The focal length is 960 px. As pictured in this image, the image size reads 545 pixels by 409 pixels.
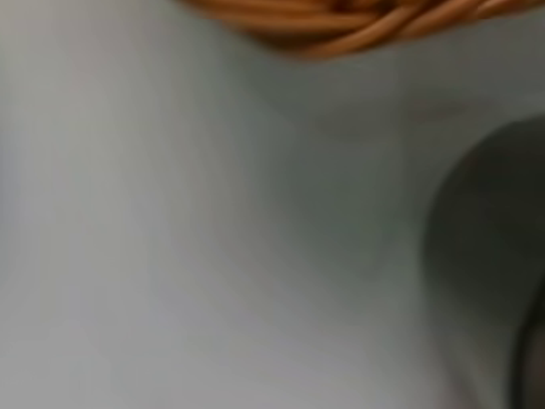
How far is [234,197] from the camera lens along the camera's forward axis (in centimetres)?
23.1

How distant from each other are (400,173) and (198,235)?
5.1 centimetres

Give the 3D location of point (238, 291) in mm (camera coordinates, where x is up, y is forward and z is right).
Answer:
(-21, 235, -8)

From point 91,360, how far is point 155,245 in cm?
3.3

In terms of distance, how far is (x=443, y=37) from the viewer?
0.225 m

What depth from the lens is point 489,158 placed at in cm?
22.1

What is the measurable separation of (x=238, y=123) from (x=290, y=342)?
5.6 centimetres

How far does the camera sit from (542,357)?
0.242 metres

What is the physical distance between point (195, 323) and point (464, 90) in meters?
0.086

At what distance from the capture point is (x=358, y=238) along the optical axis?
0.234 metres

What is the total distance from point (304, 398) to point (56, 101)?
0.095 m

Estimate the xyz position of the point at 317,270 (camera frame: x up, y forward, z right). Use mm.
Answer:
(-16, 235, 11)

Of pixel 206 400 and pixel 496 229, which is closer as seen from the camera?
pixel 496 229

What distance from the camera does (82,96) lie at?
224mm

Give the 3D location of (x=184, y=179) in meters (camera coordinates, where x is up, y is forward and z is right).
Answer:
(0.006, 0.229, -0.021)

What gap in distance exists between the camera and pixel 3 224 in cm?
23.0

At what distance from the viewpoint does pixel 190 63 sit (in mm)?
224

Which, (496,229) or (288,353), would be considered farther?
(288,353)

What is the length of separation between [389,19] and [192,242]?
9.6cm

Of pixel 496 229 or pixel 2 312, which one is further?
pixel 2 312

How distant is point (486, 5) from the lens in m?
0.155
